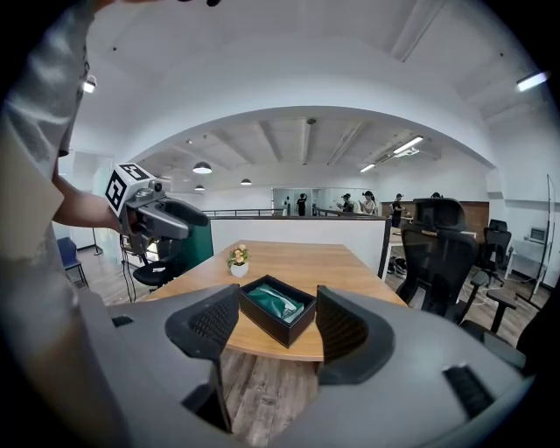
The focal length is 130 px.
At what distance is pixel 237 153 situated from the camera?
16.101 ft

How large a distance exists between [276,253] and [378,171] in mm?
7210

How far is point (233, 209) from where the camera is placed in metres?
6.518

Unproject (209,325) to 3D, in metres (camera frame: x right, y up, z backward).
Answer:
(-0.048, -0.069, -0.068)

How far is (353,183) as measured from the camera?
5603 mm

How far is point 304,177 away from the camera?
231.62 inches

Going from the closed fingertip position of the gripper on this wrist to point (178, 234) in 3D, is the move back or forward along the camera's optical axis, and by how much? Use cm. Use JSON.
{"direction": "forward", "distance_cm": 4.4}

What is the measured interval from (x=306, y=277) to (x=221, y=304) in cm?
60.3

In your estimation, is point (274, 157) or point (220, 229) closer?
point (220, 229)

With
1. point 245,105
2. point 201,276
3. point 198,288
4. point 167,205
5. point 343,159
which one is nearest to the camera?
point 167,205

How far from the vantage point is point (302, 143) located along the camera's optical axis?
462.5cm

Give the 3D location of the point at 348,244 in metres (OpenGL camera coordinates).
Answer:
(0.646, -0.227, -1.184)

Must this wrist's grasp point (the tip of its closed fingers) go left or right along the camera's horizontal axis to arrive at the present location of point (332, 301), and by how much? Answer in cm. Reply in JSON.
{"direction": "right", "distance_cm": 4.3}

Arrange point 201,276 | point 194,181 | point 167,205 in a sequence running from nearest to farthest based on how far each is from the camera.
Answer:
point 167,205
point 201,276
point 194,181

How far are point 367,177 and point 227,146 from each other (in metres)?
6.267

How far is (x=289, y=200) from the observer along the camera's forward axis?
6075 millimetres

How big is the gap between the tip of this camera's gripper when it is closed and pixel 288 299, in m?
0.295

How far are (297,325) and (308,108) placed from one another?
1782mm

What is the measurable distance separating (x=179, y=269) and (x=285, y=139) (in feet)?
16.075

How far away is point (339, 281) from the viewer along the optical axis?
0.570m

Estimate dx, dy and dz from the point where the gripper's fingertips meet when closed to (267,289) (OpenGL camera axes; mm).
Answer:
(-38, -164, -287)

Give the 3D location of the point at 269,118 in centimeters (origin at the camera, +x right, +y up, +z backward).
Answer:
(-15.5, 127.9, -140.8)

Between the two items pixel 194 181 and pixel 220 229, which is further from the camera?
pixel 194 181

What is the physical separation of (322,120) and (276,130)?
1.534 meters

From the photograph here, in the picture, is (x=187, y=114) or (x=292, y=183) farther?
(x=292, y=183)

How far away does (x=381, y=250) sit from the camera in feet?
3.747

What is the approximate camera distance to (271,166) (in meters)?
6.014
